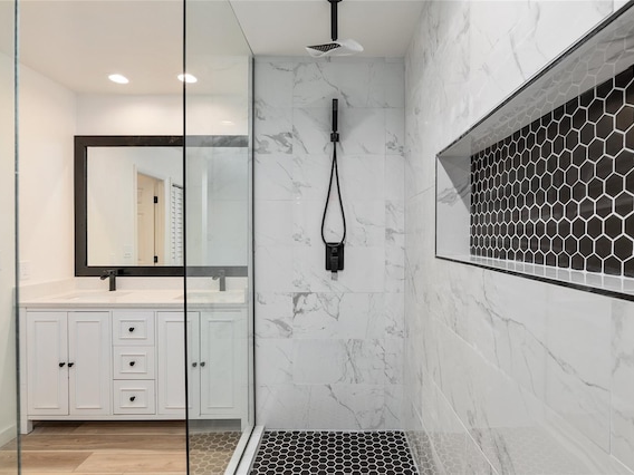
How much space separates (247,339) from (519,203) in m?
1.76

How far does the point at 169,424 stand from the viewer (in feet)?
9.79

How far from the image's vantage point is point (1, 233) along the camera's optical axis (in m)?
1.07

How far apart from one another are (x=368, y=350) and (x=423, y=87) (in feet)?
5.32

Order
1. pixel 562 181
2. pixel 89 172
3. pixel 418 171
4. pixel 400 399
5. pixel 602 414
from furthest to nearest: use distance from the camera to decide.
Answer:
pixel 89 172, pixel 400 399, pixel 418 171, pixel 562 181, pixel 602 414

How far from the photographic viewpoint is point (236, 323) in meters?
2.19

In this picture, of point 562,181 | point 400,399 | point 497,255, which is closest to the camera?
point 562,181

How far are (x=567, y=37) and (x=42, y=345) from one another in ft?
11.0

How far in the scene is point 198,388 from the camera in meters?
1.63

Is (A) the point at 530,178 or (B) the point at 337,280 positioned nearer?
(A) the point at 530,178

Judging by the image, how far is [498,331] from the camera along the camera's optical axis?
115 centimetres

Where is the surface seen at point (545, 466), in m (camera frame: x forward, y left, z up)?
(0.90, -0.51, -0.51)

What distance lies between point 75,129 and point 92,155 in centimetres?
25

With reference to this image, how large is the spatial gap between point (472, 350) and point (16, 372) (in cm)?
133

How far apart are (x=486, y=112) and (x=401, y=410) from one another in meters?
2.07

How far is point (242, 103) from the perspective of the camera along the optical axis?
2379 millimetres

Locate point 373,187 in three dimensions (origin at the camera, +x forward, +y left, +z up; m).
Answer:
(2.67, -0.37, 0.32)

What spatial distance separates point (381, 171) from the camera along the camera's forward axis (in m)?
2.66

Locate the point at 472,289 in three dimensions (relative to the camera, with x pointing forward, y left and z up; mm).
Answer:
(1361, -522, -174)

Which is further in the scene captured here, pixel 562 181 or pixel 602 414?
pixel 562 181

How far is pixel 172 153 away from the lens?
11.1 ft

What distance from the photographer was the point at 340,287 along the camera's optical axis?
8.75 feet

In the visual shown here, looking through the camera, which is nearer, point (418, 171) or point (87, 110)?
point (418, 171)
